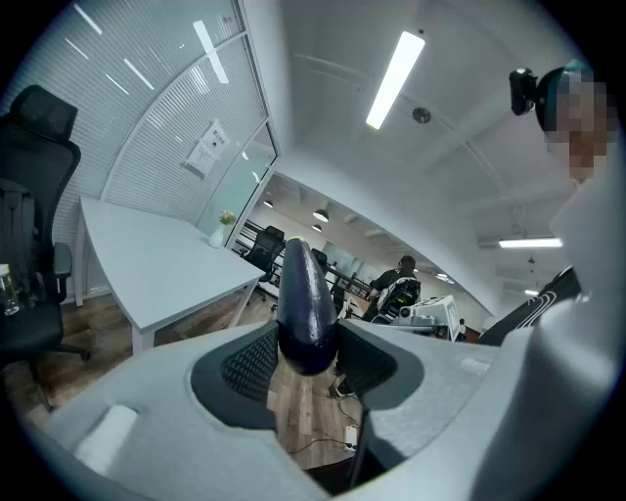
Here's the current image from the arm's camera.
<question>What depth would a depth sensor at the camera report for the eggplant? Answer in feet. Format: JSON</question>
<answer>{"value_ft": 0.3}</answer>
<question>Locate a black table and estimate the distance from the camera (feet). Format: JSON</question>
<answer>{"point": null, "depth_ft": null}</answer>
